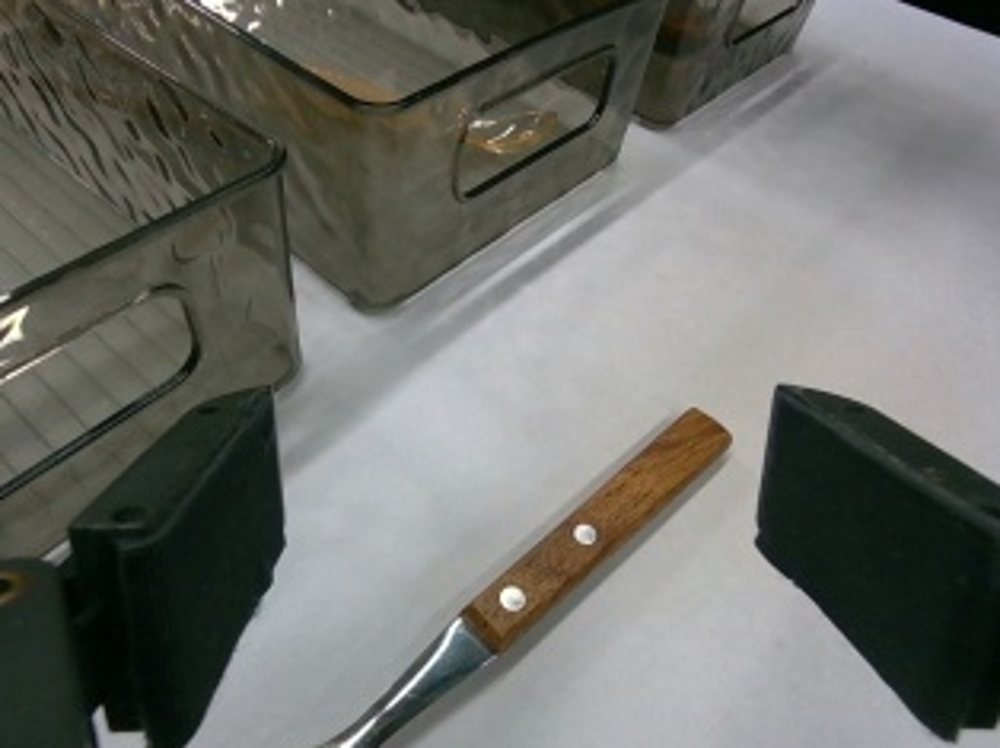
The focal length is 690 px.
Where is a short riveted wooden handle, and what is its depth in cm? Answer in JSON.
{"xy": [520, 593], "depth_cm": 16.4}
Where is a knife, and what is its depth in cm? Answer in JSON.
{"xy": [654, 479], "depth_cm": 19.0}
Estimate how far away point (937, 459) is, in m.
0.076
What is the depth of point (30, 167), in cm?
26.0
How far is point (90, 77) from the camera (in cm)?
20.3
